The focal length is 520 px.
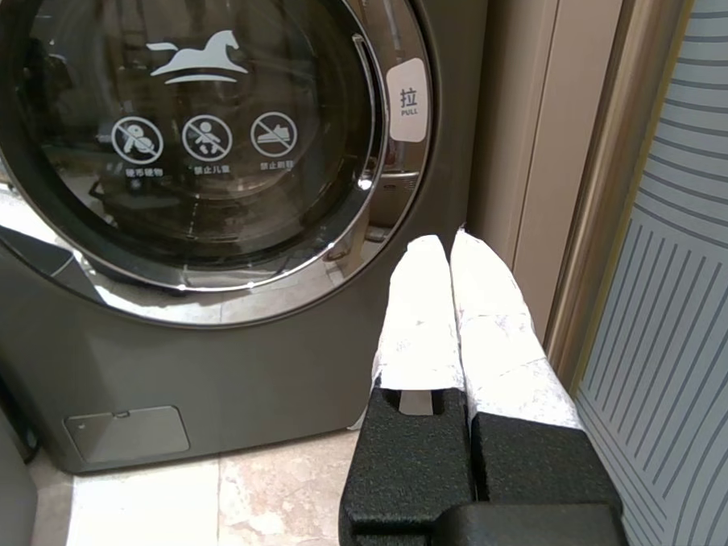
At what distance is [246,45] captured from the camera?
1.890ft

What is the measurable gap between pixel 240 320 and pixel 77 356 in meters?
0.226

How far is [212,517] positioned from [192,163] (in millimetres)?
547

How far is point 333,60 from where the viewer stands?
605mm

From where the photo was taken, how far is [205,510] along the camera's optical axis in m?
0.839

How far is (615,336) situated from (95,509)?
32.46 inches

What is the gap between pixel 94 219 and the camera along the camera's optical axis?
0.644m

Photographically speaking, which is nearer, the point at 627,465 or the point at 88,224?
the point at 627,465

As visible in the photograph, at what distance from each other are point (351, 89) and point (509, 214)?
0.285 meters

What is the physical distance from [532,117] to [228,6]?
379 millimetres

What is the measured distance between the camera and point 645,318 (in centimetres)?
38.0

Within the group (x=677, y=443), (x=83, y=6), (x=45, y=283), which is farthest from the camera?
(x=45, y=283)

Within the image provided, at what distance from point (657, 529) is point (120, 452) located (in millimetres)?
781

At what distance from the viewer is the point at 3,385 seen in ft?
2.633

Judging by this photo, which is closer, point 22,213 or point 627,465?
point 627,465

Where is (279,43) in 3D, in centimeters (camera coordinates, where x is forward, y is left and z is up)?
(58.3, 9.2, 25.5)

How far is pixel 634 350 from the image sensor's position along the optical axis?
1.301ft

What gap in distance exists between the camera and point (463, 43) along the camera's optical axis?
2.020 feet

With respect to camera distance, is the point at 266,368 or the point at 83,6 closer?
the point at 83,6

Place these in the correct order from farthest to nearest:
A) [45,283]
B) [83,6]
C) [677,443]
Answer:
[45,283], [83,6], [677,443]

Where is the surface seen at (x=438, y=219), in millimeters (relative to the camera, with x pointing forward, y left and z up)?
(739, -107, 77)

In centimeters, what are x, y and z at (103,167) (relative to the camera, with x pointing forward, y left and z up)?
(61.4, 29.4, 12.0)

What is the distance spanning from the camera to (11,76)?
0.547 meters
